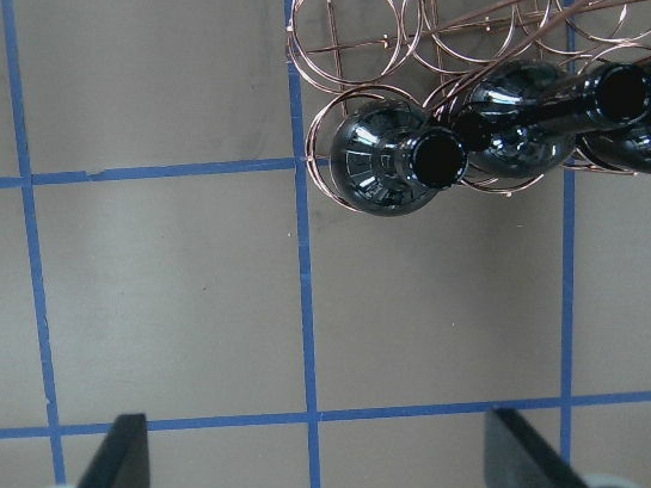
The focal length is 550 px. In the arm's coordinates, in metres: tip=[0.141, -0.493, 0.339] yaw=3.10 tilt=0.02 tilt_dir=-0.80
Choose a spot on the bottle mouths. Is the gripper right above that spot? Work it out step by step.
Bottle mouths: at (436, 156)
Spot straight below the gripper: (292, 253)
Error right in the picture ≈ 0.059 m
Error up in the picture ≈ 0.079 m
Picture right, in the arm's axes = (cos(yaw), sin(yaw)) = (cos(3.10), sin(3.10)) = (-0.999, 0.042)
Picture up, in the arm's axes = (-sin(yaw), cos(yaw)) = (-0.042, -0.999)
Move = error right * picture right + error up * picture up = 0.059 * (-0.999, 0.042) + 0.079 * (-0.042, -0.999) = (-0.062, -0.076) m
New position = tip + move = (0.141, -0.493) + (-0.062, -0.076) = (0.079, -0.569) m
Distance to move = sqrt((-0.062)^2 + (-0.076)^2) = 0.098 m
Lined up (within 0.02 m)? 0.098 >= 0.02, so no
